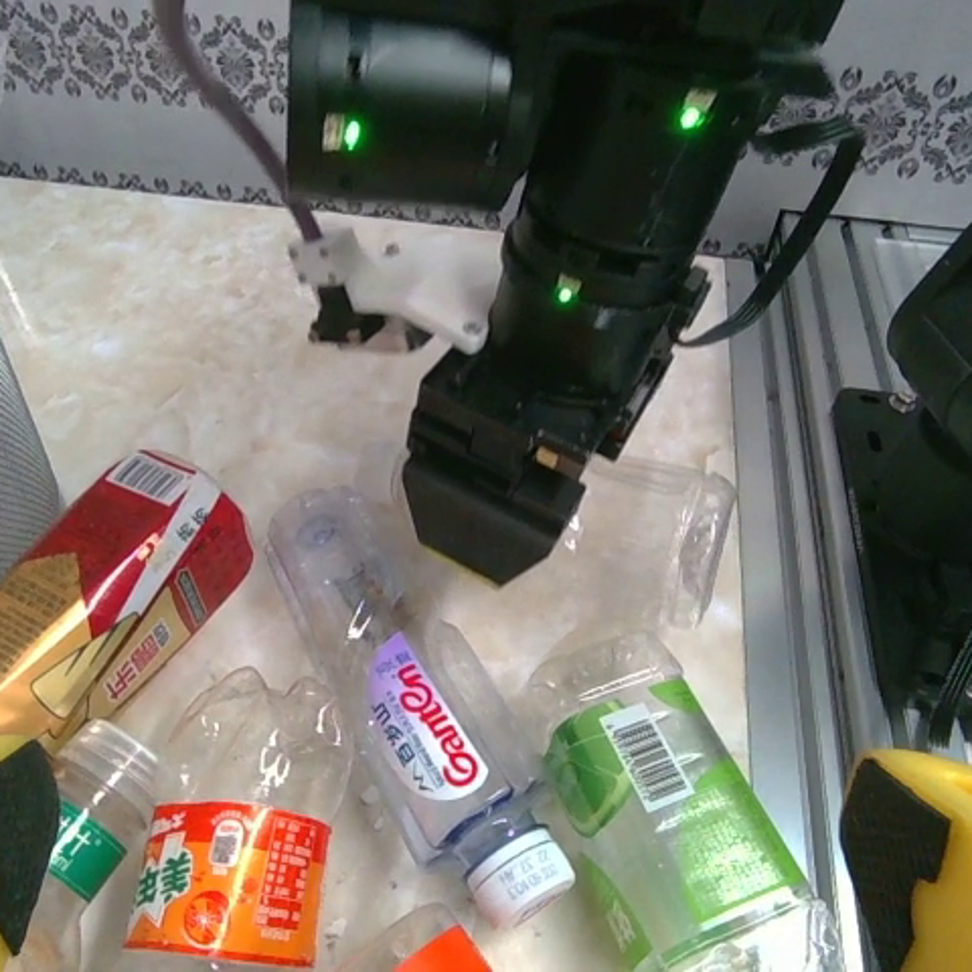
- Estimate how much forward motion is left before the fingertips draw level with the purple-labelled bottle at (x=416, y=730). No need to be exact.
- Approx. 14cm.
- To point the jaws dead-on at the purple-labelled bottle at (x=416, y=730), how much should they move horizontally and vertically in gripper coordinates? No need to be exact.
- Left 1cm, down 12cm.
